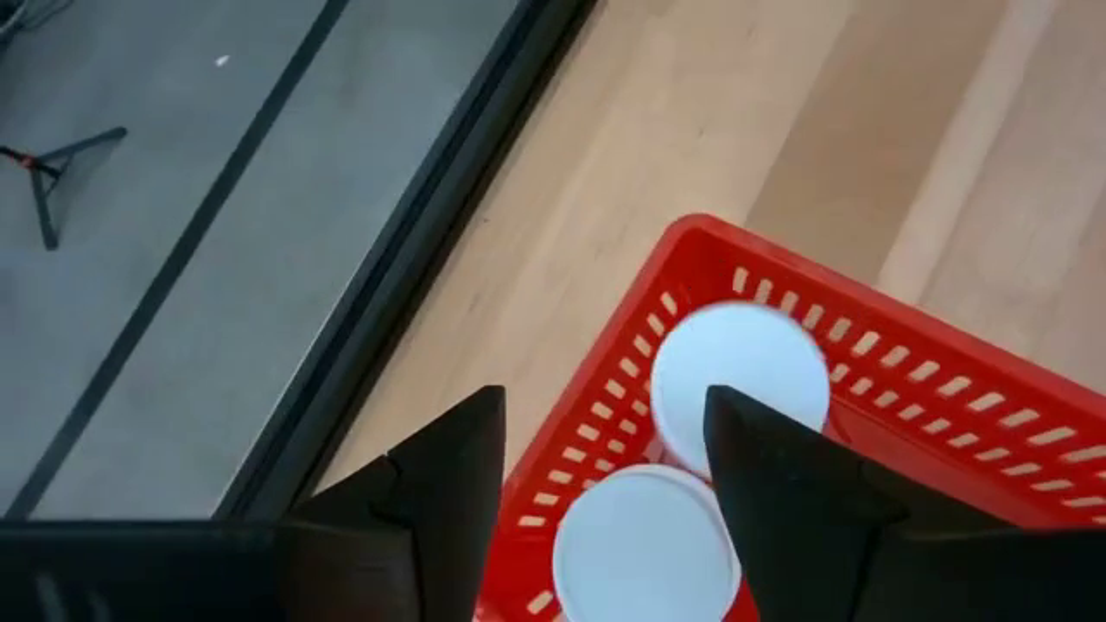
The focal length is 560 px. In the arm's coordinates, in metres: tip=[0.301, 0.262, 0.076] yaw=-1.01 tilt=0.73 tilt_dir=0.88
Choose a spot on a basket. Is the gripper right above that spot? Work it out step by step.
Basket: at (951, 408)
Going straight down, the gripper lands at: (643, 442)
Offset right in the image ≈ 0.075 m
Offset up in the image ≈ 0.005 m
Image right, in the arm's axes = (cos(yaw), sin(yaw)) = (cos(-1.01), sin(-1.01)) = (0.532, -0.847)
Image up, in the arm's axes = (-sin(yaw), cos(yaw)) = (0.847, 0.532)
Move = offset right × image right + offset up × image up = 0.075 × (0.532, -0.847) + 0.005 × (0.847, 0.532) = (0.044, -0.061) m
New position = tip + move = (0.301, 0.262) + (0.044, -0.061) = (0.345, 0.201) m
Distance to move = √(0.044² + (-0.061)²) = 0.075 m
Lined up (within 0.02 m)? 0.075 ≥ 0.02, so no
